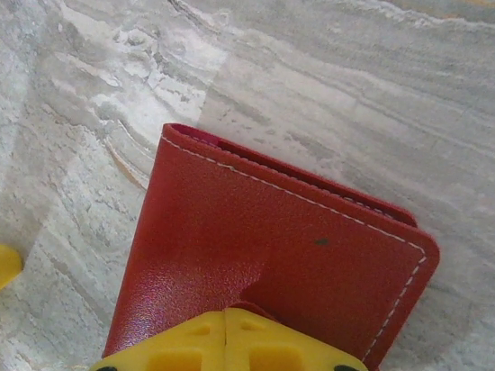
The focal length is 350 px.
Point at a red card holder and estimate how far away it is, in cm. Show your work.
Position in the image: (239, 228)
Edge pixels: (134, 237), (410, 311)
Size in the image = √((410 − 134)² + (311 − 237)²) = 286 px
True size ≈ 7.6 cm
Depth = focal length × true size ÷ size in the image = 350 × 7.6 ÷ 286 = 9.3 cm
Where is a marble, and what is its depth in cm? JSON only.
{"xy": [367, 82], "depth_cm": 8.7}
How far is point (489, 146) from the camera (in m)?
0.078
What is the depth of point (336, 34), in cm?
8.8
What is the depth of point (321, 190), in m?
0.082
